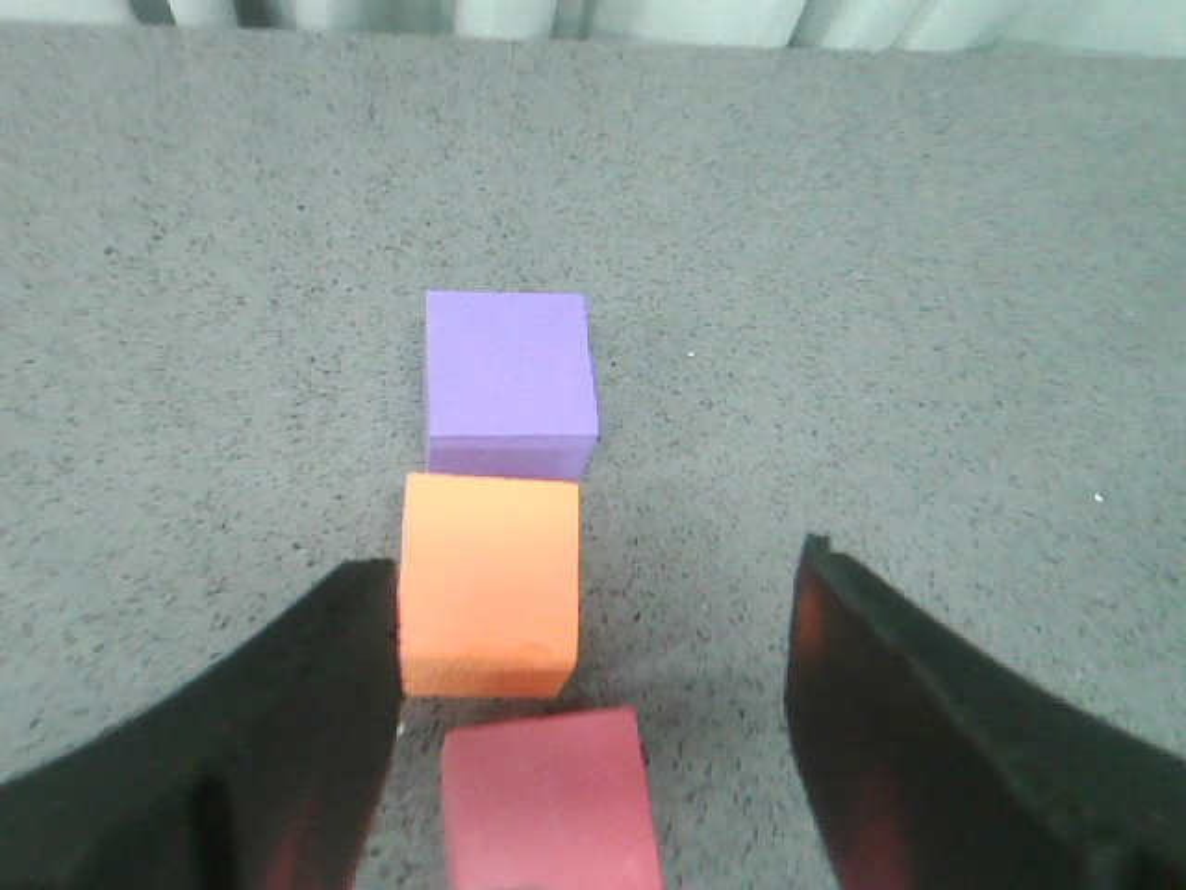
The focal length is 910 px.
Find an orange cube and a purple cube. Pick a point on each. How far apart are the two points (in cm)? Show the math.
Orange cube: at (488, 601), depth ≈ 28.8 cm
Purple cube: at (508, 379), depth ≈ 32.7 cm
Gap in the image plane ≈ 7.2 cm
Depth gap = 32.7 - 28.8 = 3.9 cm
Distance = sqrt(gap in the image plane^2 + depth gap^2) = sqrt(7.2^2 + 3.9^2) = 8.2 cm
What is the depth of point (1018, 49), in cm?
57.5
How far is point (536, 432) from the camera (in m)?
0.319
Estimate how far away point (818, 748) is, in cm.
10.5
